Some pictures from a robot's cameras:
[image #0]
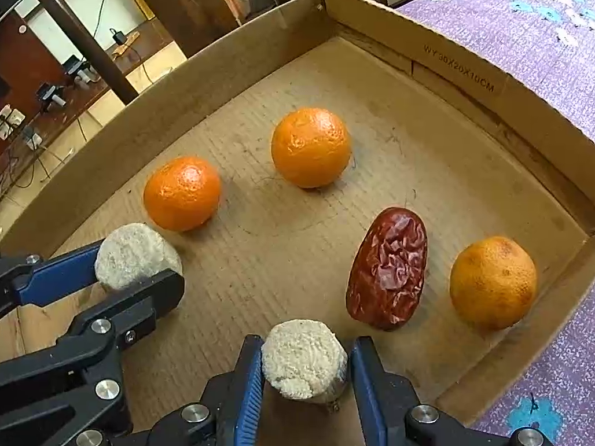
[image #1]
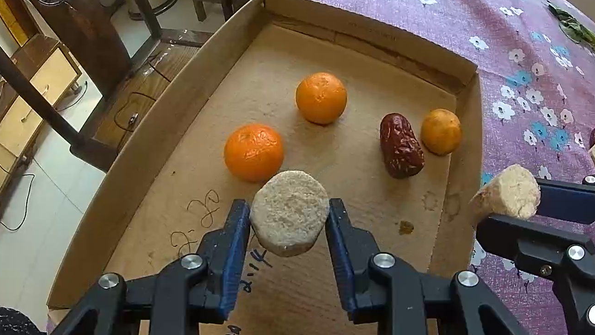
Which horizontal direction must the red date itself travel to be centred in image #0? left
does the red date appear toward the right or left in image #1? right
